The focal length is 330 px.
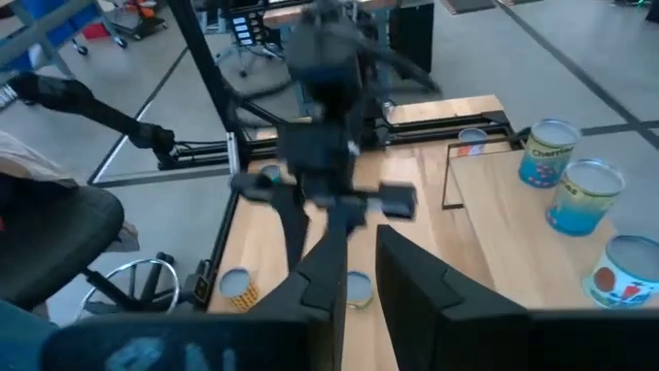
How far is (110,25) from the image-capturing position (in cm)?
470.4

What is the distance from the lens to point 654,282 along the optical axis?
35.7 centimetres

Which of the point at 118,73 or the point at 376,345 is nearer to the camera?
the point at 376,345

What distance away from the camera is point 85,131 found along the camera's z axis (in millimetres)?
3042

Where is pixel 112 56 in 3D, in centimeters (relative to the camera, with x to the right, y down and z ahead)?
(-291.9, -172.9, 445.0)

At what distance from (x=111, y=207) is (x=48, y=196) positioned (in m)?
0.263

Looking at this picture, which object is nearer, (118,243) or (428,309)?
(428,309)

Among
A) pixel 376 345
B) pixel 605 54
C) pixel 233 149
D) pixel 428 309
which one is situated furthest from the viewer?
pixel 605 54

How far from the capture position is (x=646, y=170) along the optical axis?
1.832 meters

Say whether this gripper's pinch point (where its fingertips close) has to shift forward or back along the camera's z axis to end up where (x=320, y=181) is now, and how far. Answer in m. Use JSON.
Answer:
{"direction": "forward", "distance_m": 0.201}

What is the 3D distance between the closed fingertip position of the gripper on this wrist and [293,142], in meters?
0.188

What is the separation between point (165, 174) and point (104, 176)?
531 mm

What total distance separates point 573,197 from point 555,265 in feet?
0.327

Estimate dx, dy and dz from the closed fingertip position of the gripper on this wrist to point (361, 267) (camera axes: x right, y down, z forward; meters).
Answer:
(0.060, 0.155, 0.578)

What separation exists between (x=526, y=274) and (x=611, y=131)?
227.5 cm

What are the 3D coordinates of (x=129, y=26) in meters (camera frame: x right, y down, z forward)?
(-2.858, -2.263, 4.717)

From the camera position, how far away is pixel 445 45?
3322 millimetres

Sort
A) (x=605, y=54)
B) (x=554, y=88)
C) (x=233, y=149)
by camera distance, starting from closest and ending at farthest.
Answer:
1. (x=233, y=149)
2. (x=554, y=88)
3. (x=605, y=54)

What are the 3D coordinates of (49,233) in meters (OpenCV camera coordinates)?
(-0.877, 0.157, 1.033)

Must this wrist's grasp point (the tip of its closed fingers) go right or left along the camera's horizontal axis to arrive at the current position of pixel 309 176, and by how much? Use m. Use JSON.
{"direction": "left", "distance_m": 0.028}

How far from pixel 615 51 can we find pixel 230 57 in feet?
11.960

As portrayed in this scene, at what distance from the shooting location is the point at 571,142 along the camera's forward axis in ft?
1.651

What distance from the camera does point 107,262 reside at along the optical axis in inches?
69.78

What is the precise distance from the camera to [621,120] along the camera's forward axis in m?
2.165

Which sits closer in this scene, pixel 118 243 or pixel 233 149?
pixel 233 149

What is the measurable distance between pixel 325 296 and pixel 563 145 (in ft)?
1.904

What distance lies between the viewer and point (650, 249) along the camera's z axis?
1.258 ft
